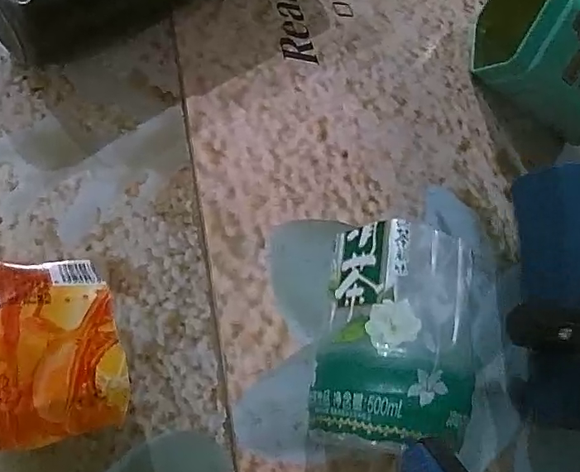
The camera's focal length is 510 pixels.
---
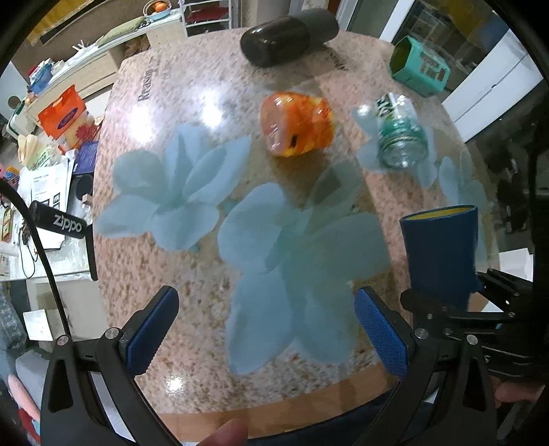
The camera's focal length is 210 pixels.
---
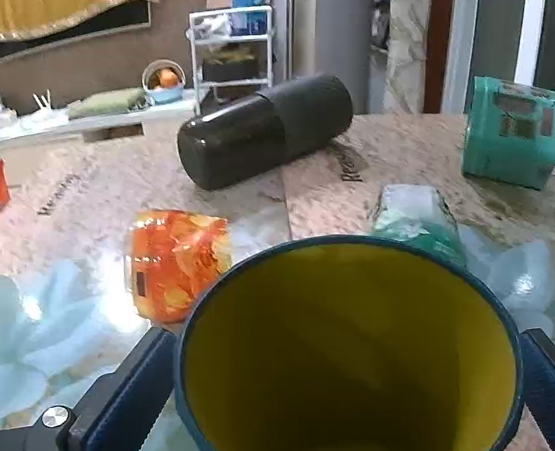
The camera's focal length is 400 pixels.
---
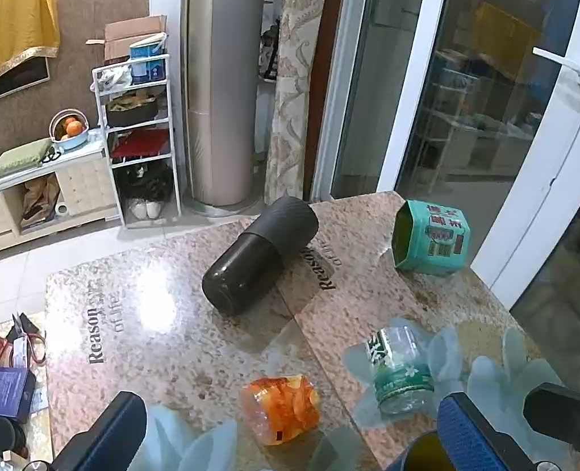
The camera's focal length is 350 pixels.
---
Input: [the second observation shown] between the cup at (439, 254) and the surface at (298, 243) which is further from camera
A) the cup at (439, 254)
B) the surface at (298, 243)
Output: B) the surface at (298, 243)
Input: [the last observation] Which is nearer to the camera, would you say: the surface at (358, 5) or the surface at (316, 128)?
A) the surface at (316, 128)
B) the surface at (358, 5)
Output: B) the surface at (358, 5)
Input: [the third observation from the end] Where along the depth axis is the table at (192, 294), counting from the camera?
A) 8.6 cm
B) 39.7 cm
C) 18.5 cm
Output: C) 18.5 cm
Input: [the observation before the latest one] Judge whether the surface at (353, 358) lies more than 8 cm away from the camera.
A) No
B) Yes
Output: B) Yes
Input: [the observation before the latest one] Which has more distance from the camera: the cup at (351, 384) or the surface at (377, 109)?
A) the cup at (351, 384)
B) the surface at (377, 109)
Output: B) the surface at (377, 109)
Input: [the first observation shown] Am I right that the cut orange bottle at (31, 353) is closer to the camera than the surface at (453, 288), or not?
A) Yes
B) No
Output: A) Yes
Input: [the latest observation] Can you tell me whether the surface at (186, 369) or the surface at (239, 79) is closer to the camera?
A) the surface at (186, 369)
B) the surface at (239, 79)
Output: A) the surface at (186, 369)
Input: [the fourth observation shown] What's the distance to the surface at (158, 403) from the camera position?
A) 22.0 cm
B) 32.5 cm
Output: B) 32.5 cm
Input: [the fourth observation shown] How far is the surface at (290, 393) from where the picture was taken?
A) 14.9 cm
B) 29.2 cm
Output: B) 29.2 cm
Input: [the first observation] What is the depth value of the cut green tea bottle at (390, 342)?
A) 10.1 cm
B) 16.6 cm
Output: B) 16.6 cm
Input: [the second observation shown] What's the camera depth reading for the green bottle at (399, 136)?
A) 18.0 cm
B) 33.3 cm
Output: A) 18.0 cm
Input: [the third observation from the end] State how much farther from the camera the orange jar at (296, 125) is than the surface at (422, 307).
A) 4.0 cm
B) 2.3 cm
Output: A) 4.0 cm
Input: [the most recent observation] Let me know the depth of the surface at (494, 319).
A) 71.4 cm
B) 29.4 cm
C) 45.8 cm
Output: C) 45.8 cm
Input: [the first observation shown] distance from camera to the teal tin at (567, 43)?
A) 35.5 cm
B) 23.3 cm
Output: B) 23.3 cm
